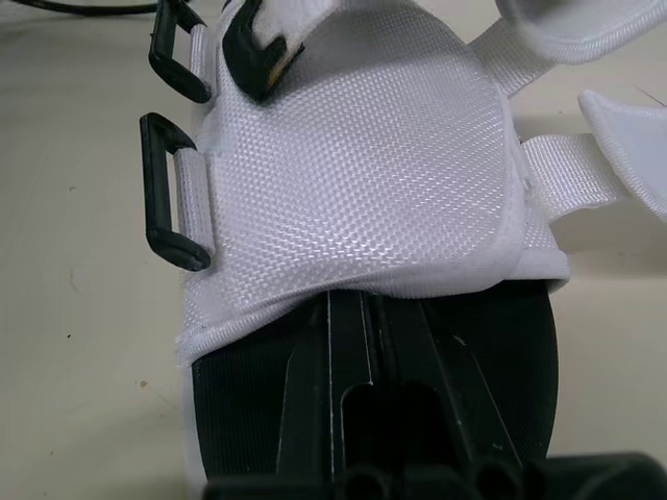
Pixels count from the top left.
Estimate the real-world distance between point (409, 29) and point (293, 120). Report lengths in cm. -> Approx. 4 centimeters.
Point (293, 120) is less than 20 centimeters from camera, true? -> Yes.
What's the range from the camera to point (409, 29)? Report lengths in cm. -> Approx. 11 centimeters.
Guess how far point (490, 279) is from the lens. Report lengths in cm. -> Approx. 9 centimeters.
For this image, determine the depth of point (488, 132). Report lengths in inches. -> Approx. 4 inches.
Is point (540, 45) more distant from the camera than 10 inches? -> No.
